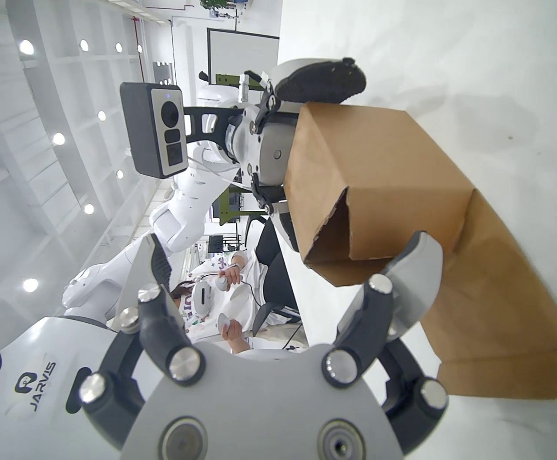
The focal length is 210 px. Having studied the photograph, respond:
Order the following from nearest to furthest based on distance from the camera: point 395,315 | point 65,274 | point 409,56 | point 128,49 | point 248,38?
point 395,315
point 409,56
point 248,38
point 65,274
point 128,49

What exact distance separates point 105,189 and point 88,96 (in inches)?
78.34

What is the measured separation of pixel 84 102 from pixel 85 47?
106.9 cm

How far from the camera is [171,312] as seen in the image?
7.5cm

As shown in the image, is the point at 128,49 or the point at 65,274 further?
the point at 128,49

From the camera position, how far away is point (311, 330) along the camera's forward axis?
0.370 metres

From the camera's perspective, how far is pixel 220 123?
0.209 metres

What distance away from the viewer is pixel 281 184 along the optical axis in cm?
19.6

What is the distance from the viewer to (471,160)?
10.5cm

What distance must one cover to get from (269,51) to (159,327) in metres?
1.538

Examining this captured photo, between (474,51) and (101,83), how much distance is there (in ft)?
20.944

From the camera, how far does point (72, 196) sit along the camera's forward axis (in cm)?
391.4

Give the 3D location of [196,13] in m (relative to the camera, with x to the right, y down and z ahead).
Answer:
(-1.756, -4.542, 4.225)

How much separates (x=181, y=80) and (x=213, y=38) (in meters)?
4.936

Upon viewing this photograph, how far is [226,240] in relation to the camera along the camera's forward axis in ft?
17.395

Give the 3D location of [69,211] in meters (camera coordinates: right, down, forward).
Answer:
(-4.129, -0.170, 3.875)

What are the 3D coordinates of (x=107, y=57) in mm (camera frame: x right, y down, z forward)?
(-3724, -3596, 4181)

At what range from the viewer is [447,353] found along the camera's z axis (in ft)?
0.386

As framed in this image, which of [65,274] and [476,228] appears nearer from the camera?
[476,228]

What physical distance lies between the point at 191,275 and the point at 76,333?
682 millimetres

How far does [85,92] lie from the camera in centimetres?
385.4

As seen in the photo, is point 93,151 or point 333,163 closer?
point 333,163

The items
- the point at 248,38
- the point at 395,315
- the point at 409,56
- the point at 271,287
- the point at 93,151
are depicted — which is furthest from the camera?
the point at 93,151
